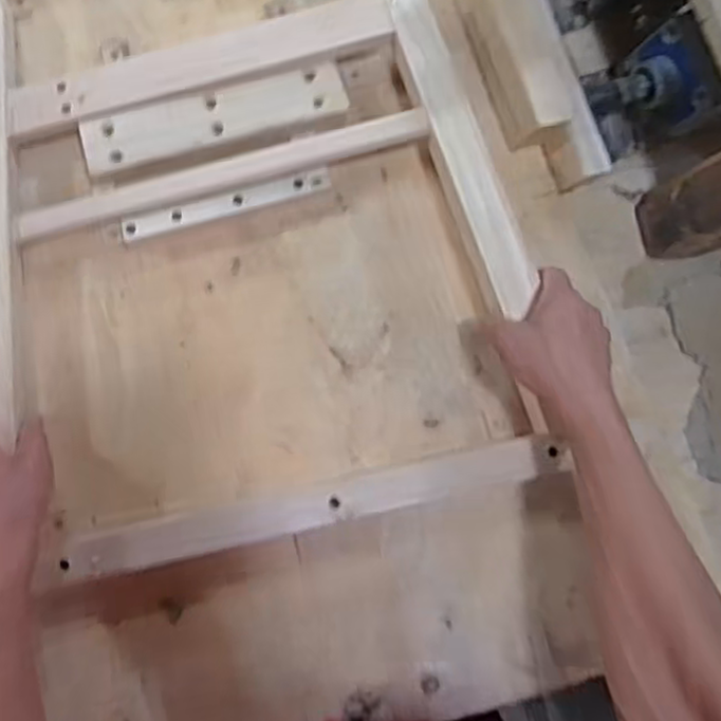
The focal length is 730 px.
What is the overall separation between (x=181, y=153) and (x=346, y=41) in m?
0.196

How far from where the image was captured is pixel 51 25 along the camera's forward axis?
0.663m

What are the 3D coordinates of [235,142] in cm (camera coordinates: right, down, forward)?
(-11.7, -20.4, 65.5)

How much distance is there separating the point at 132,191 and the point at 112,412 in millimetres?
204

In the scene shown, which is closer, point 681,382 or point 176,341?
point 176,341

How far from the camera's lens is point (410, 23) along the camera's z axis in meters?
0.669

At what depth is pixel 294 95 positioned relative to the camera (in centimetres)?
66.5

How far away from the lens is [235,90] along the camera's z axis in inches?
25.91

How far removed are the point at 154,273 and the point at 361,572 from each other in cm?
31.4

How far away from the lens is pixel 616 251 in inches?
31.57

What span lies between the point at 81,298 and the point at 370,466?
0.988ft

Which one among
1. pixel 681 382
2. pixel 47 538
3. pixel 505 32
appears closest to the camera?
pixel 47 538

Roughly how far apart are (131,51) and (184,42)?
0.182ft

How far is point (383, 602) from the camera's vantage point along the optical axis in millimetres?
680

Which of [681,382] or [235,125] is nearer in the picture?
[235,125]

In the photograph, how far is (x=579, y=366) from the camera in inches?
23.54

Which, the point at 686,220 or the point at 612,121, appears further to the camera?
the point at 612,121

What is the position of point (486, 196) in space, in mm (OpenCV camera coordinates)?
(106, -147, 660)

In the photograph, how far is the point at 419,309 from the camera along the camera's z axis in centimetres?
71.6

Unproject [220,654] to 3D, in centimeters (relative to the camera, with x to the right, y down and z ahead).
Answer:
(-12.2, 23.3, 65.0)

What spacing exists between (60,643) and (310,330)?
33.3cm

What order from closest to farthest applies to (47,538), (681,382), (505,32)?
(47,538) < (505,32) < (681,382)

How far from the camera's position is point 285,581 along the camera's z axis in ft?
2.182
